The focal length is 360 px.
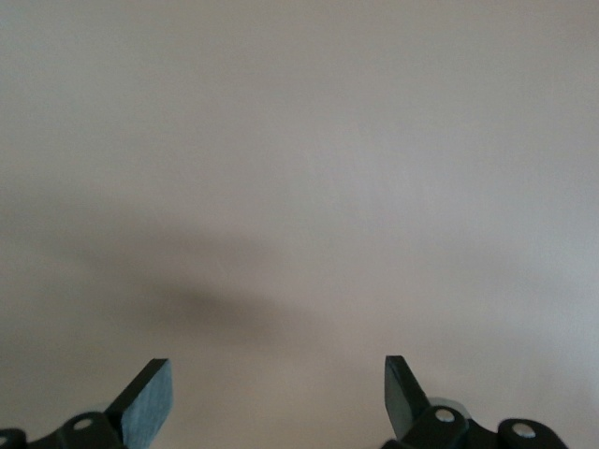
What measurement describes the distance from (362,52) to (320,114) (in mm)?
62

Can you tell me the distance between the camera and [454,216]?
1.061 ft

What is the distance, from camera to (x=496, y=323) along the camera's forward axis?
0.340m

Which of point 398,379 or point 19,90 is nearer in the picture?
point 398,379

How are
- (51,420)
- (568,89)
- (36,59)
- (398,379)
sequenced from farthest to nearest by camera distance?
(568,89) > (51,420) > (36,59) > (398,379)

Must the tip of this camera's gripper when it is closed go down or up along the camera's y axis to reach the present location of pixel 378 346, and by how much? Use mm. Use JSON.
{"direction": "down", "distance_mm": 45}

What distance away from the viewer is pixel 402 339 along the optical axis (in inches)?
13.01

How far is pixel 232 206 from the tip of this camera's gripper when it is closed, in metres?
0.165

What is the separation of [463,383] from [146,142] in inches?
14.03

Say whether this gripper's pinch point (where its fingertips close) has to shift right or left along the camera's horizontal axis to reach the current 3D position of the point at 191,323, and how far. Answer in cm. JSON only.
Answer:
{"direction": "left", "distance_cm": 8.4}

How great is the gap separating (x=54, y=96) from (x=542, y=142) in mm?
411

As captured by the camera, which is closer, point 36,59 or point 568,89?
point 36,59

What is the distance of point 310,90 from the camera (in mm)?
297

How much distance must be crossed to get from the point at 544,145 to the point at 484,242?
0.103 metres

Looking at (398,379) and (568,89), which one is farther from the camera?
(568,89)

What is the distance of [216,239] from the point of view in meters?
0.302

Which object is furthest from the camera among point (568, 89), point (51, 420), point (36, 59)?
point (568, 89)

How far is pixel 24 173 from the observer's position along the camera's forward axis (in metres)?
0.279

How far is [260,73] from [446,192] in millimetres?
189

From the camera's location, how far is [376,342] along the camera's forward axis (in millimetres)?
328

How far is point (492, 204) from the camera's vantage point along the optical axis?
1.071 ft

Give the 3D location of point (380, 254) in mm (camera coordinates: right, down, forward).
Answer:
(69, 23, 319)

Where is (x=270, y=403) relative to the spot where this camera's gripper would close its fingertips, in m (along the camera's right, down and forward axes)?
(-0.019, 0.094, 0.158)

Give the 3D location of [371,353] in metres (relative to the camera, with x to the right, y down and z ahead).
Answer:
(0.062, 0.113, 0.328)

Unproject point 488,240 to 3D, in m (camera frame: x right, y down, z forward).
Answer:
(0.170, 0.011, 0.330)

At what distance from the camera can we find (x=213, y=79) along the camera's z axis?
0.288 m

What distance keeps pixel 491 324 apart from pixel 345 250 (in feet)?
0.523
